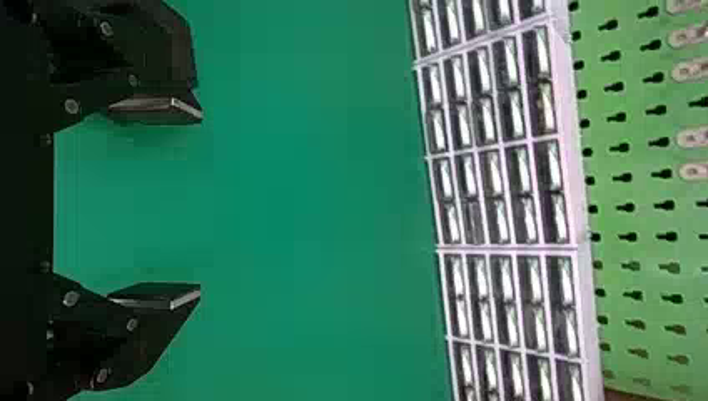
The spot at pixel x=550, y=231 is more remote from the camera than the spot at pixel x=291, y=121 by 0.117 meters.
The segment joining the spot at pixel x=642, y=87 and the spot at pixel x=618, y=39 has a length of 0.087 meters.
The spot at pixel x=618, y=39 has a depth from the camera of 0.571 meters.
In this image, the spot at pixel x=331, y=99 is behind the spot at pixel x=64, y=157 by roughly 0.216 meters.
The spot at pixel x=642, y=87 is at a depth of 0.559 meters.
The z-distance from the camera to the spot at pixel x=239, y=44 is 0.370 meters.
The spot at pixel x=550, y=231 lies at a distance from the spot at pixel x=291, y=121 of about 0.406 meters.
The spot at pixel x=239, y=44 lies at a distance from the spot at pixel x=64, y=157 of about 0.195 meters.
